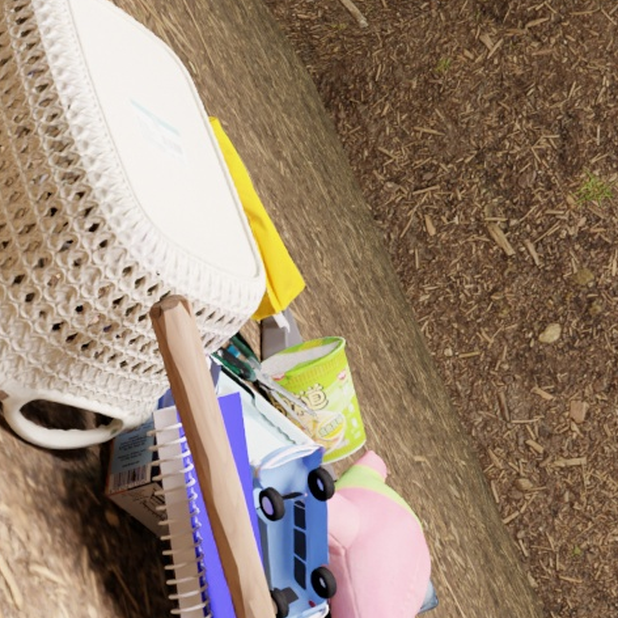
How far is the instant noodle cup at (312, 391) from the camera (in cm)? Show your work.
Edges: (302, 341), (329, 463)
Actual size: about 12.7 cm
Size in the image = sqrt((329 - 302)^2 + (463 - 341)^2) = 125 px
Focal length: about 1200 px
Depth = focal length * actual size / size in the image = 1200 * 12.7 / 125 = 121.9 cm
